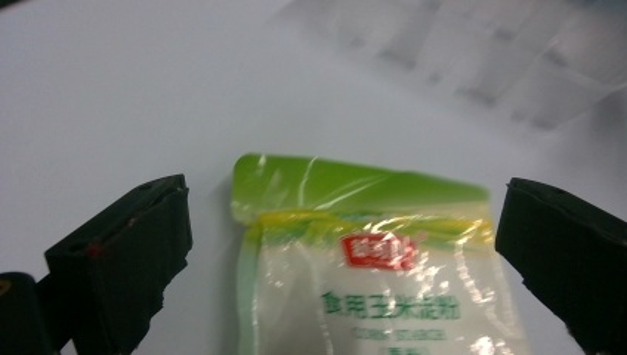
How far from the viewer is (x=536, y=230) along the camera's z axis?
7.6 cm

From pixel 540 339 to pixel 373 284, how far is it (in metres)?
0.10

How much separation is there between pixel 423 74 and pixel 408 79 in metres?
0.02

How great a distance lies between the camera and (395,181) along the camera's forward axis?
0.19 m

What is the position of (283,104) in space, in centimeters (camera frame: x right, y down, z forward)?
(-2.3, -5.5, 24.2)

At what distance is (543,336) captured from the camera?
17.4 cm

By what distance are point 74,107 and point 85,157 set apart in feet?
0.15

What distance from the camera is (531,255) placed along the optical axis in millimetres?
78

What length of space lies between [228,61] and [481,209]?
0.21 metres

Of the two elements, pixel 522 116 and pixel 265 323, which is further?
pixel 522 116

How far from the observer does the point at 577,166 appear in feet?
0.81

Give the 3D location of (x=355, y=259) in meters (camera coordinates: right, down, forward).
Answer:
(0.020, 0.040, 0.156)

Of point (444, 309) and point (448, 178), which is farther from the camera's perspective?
point (448, 178)

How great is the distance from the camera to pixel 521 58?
22.8 centimetres

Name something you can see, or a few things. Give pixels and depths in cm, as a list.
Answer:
- bag (385, 296): 15.0 cm

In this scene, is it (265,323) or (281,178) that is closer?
(265,323)

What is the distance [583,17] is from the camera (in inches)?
12.25

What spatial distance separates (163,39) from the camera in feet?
0.87
